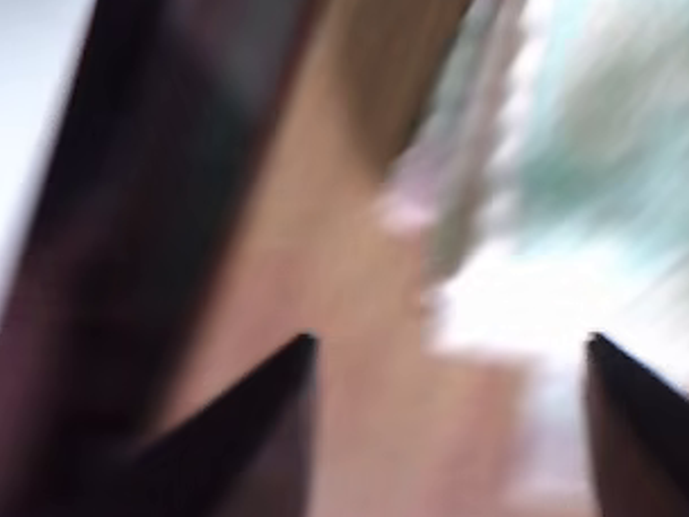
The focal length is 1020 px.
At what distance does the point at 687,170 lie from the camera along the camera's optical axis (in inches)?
6.61

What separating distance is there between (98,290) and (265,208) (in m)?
0.029

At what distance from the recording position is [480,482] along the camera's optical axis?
18.9 centimetres

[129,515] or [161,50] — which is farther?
[161,50]

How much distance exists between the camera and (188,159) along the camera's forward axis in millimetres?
166

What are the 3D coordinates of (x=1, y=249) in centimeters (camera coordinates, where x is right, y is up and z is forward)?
(-5.2, 0.2, 16.2)

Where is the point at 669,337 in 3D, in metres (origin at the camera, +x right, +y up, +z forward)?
(0.055, -0.013, 0.170)

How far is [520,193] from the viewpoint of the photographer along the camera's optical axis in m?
0.158

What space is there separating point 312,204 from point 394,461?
0.159 ft

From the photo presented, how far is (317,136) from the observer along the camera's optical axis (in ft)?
0.554

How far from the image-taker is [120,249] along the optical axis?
0.166 meters

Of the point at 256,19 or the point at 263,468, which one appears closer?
the point at 263,468

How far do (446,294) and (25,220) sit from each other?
6.6 cm

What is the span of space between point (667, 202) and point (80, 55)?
9.7 cm

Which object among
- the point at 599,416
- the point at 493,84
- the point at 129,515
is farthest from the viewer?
the point at 493,84

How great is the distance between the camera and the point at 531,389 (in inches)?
7.41

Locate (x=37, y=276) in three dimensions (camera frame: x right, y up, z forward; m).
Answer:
(-0.047, -0.002, 0.164)

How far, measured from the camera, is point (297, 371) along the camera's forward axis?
119mm

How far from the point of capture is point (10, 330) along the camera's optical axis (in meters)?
0.165

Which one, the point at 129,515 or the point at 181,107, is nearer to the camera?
the point at 129,515

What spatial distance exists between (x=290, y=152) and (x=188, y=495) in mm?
85

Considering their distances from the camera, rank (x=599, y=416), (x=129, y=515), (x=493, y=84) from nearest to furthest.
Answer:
1. (x=129, y=515)
2. (x=599, y=416)
3. (x=493, y=84)
